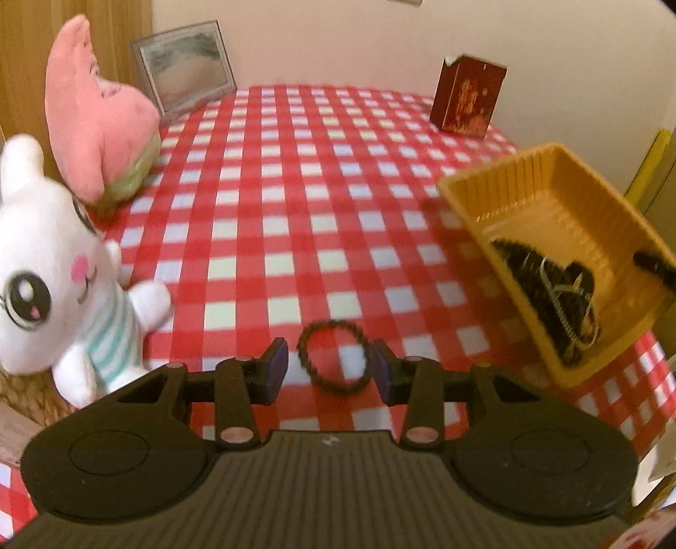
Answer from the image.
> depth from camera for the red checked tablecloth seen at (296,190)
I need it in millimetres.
371 millimetres
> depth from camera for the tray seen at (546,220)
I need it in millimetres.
346 millimetres
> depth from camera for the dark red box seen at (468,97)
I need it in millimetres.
484 millimetres
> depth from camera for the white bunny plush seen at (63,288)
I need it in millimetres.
116 millimetres
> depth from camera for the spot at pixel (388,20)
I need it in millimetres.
535 millimetres
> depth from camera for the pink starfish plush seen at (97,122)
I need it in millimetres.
224 millimetres
